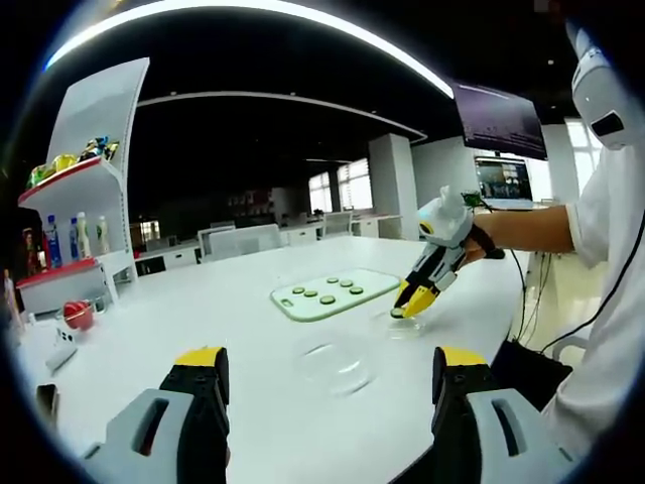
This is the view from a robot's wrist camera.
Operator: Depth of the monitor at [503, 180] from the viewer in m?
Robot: 0.732 meters.
